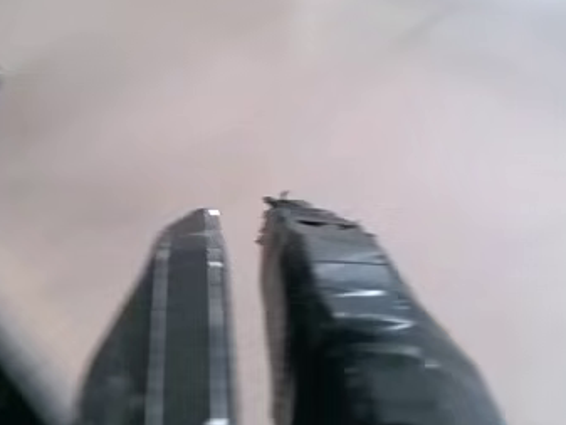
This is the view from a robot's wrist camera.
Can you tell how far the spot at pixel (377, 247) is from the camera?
The estimated depth of the spot at pixel (377, 247) from the camera is 80 millimeters.
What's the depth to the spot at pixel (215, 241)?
The spot at pixel (215, 241) sits 81 millimeters from the camera.
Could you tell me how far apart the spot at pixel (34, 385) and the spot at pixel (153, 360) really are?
The distance separating the spot at pixel (34, 385) and the spot at pixel (153, 360) is roughly 106 millimeters.
